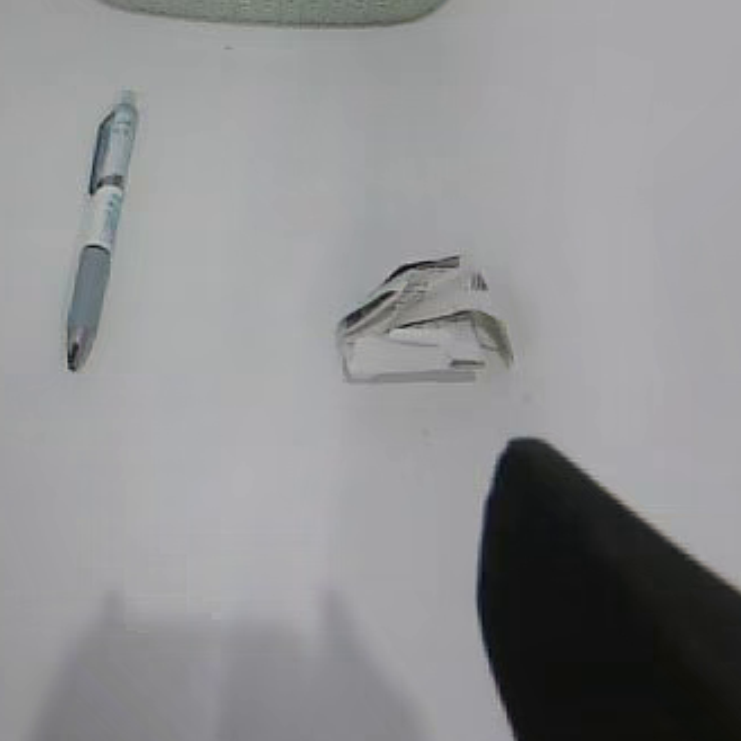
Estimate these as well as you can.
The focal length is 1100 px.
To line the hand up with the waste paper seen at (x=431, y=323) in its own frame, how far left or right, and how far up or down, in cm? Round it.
right: 8 cm / down: 10 cm

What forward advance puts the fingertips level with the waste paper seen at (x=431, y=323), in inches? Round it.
approximately 10 in

